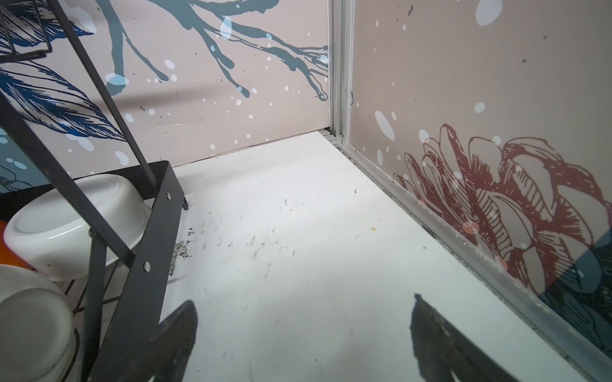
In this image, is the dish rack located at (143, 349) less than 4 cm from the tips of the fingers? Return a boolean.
False

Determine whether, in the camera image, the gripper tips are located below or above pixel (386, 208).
Below

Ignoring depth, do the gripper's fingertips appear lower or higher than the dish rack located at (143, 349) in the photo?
Higher

